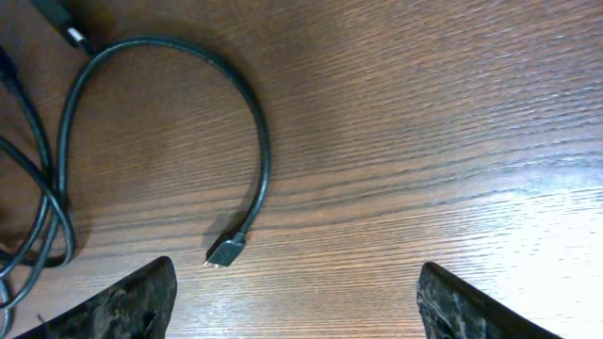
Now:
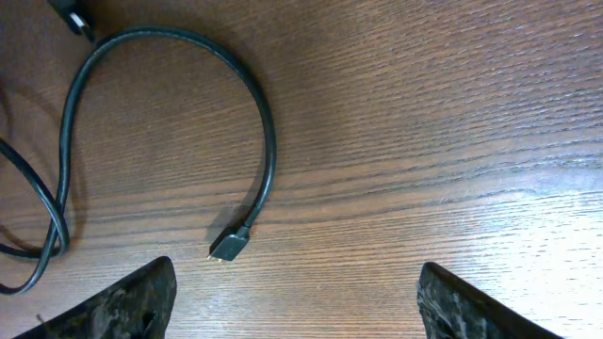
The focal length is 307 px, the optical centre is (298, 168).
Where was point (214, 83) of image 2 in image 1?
[207, 91]
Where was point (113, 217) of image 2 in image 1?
[111, 227]
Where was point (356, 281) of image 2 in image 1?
[353, 284]
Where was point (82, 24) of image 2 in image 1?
[80, 38]
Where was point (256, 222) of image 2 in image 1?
[253, 228]
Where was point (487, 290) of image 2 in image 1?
[484, 290]
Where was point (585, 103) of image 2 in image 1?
[571, 102]
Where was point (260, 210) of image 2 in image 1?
[256, 216]
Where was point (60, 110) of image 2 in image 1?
[57, 122]
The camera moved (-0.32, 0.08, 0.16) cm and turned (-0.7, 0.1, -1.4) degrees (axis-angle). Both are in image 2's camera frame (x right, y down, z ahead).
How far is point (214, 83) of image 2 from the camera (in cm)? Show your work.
Match in image 1: (207, 91)
Lens distortion: small
Without the rotation = (207, 91) rotated by (0.7, -0.1, 1.4) degrees = (208, 85)
Shift in x = 208 - 214 = -6 px, too small to triangulate
Depth ≈ 16.0 cm
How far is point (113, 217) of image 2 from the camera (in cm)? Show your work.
Match in image 1: (111, 227)
Lens distortion: small
Without the rotation = (111, 227) rotated by (0.7, -0.1, 1.4) degrees = (109, 219)
Shift in x = 109 - 113 = -4 px, too small to triangulate
Depth ≈ 20.7 cm
